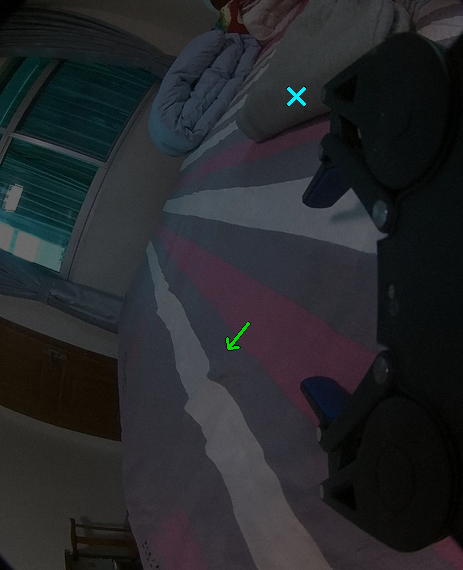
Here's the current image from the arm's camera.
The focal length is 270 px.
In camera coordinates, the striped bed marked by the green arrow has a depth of 235 millimetres.
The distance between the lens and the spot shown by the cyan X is 194 millimetres.
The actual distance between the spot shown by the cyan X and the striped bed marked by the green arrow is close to 243 millimetres.
